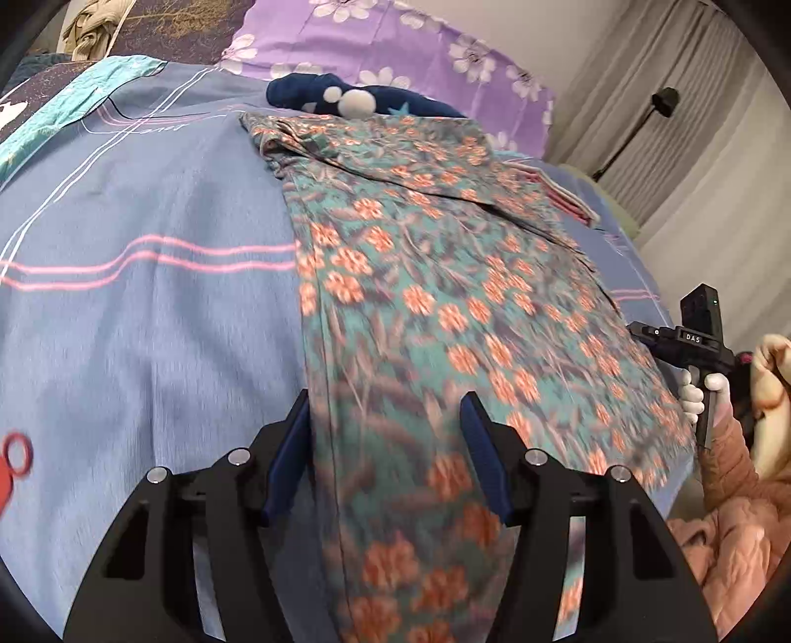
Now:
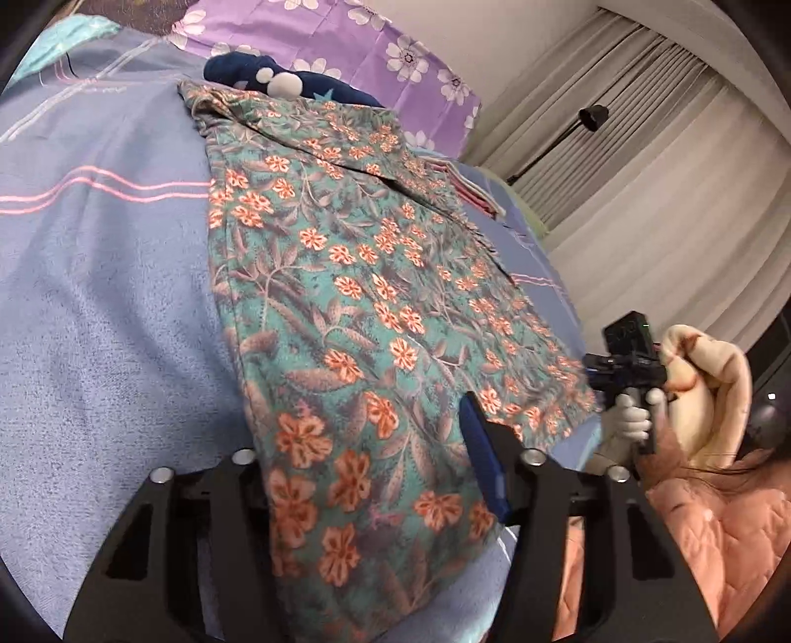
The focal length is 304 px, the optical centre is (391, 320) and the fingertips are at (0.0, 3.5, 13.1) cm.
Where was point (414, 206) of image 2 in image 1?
[518, 236]
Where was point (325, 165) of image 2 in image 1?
[418, 198]
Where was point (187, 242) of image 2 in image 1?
[278, 334]
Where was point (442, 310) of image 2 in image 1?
[554, 364]
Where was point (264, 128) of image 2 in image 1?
[345, 161]
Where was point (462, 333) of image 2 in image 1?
[575, 390]
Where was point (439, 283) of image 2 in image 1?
[550, 329]
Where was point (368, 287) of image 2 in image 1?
[482, 354]
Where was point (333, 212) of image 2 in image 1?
[437, 261]
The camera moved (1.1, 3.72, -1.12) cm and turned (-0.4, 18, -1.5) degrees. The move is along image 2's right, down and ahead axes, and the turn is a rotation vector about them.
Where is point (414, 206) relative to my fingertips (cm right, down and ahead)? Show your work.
Match in image 1: (518, 236)
Lens distortion: small
With the camera's turn undone = (518, 236) rotated by (0.4, -18, 1.5) degrees = (418, 242)
Disparity in y = 242 - 206 = 36 px
Pixels from centre = 242 - 320 = -78 px
Depth = (focal length × move down - pixels from centre × move ahead) / disparity = (304 × 3.72 - (-78) × (-1.12)) / 36 = (1130.88 - 87.36) / 36 = 1043.52 / 36 = 29.0 cm
Right of the camera ≈ 2.3 cm
Down from the camera ≈ -11.5 cm
Offset = (right, down, depth) - fingertips = (2.3, -11.5, 29.0) - (0.0, 3.5, 13.1) = (2.3, -15.0, 15.9) cm
Is that point where the fingertips would close? no
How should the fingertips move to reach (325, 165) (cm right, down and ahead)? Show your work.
Match in image 1: (418, 198)
Lens distortion: too large to triangulate
Depth by eye ≈ 24.6 cm
Right of the camera ≈ -6.1 cm
Down from the camera ≈ -14.2 cm
Offset = (right, down, depth) - fingertips = (-6.1, -14.2, 24.6) - (0.0, 3.5, 13.1) = (-6.1, -17.7, 11.5) cm
Is that point where the fingertips would close? no
